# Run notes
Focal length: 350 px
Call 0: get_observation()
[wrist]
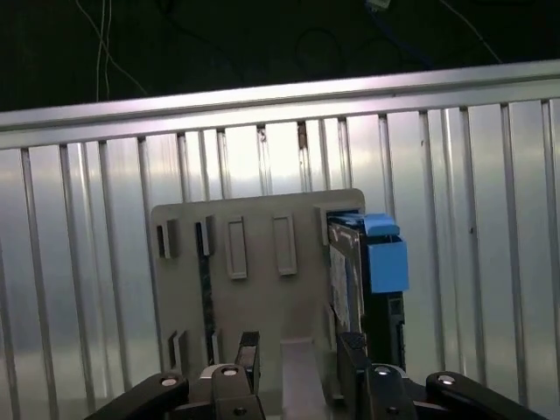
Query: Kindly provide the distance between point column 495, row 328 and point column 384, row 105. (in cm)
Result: ~24.7 cm
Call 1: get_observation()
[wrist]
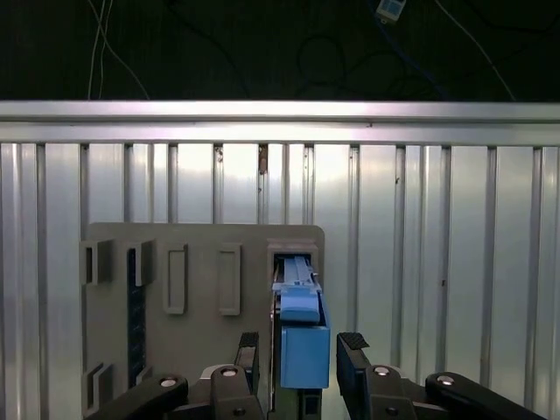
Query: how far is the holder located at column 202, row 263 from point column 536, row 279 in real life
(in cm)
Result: ~29.5 cm
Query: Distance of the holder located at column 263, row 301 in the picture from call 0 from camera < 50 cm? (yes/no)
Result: yes
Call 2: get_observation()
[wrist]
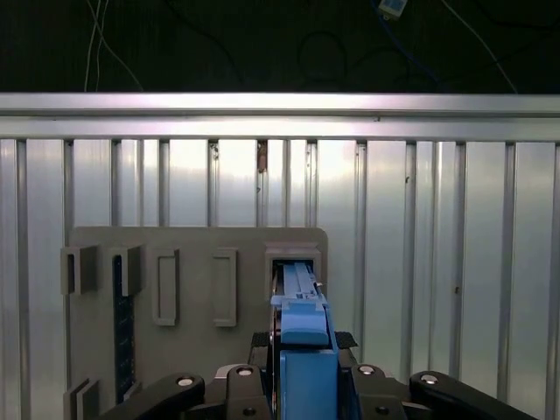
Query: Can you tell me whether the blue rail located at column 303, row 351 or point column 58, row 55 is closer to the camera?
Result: the blue rail located at column 303, row 351
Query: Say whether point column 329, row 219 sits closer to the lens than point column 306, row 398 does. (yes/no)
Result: no
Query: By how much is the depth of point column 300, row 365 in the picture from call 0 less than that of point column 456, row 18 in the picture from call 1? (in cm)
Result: 80.5 cm
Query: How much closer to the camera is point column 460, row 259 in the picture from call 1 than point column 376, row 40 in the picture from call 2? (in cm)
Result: 77.1 cm
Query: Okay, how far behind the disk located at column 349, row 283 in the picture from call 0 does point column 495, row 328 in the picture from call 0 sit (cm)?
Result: ~12.4 cm
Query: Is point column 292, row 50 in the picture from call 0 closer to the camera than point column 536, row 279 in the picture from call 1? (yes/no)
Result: no
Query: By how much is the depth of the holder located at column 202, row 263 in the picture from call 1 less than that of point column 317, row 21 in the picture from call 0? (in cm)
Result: 84.0 cm
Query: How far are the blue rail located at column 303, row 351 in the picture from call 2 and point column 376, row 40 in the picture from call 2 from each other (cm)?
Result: ~115.7 cm
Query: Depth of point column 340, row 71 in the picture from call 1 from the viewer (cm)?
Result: ~110.8 cm
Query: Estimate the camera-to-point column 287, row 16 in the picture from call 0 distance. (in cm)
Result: ~114.0 cm
